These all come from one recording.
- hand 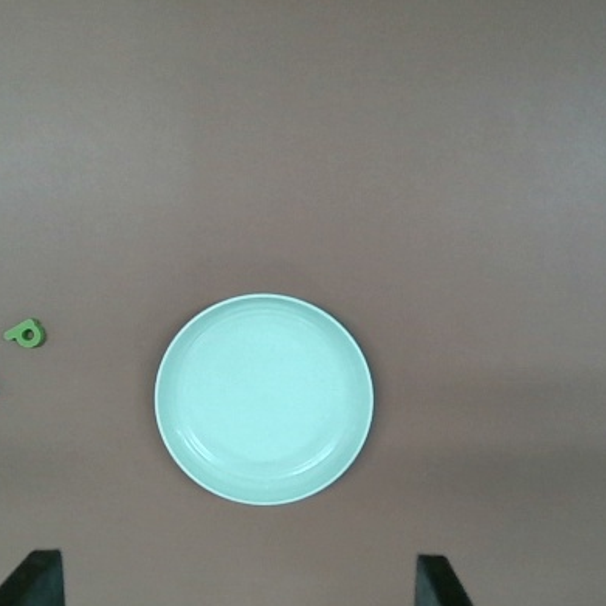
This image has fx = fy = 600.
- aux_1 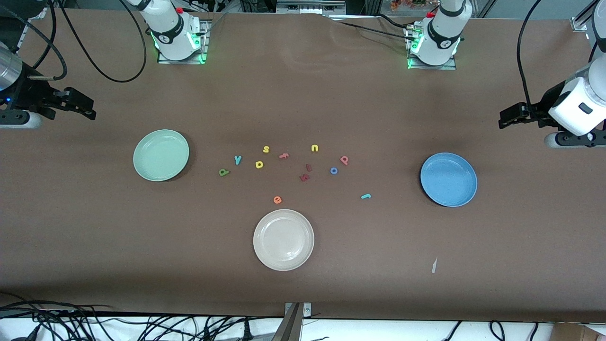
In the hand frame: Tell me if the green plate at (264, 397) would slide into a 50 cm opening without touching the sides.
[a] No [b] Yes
[b] Yes
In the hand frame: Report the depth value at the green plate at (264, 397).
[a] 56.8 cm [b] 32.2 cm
[a] 56.8 cm
